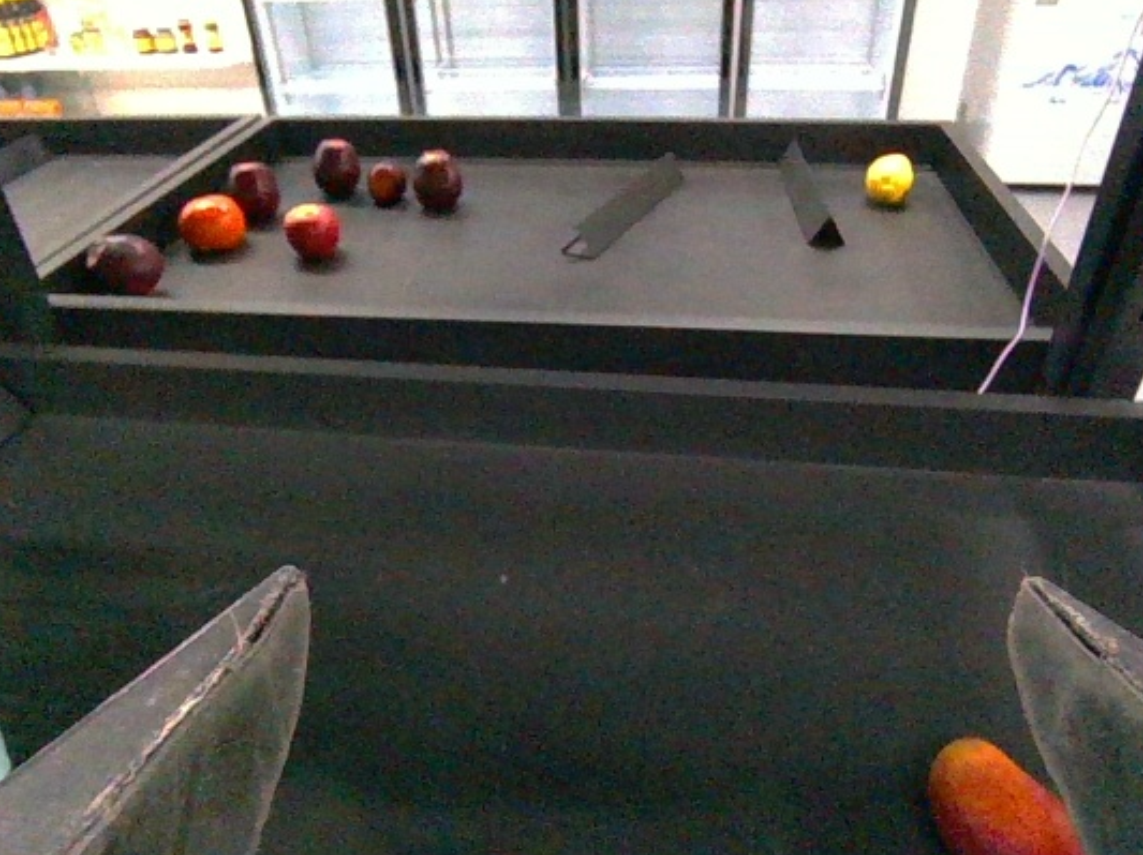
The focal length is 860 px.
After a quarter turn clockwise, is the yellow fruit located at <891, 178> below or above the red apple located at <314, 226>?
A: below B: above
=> A: below
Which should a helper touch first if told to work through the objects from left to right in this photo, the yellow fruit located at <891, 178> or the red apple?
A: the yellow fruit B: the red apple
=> B: the red apple
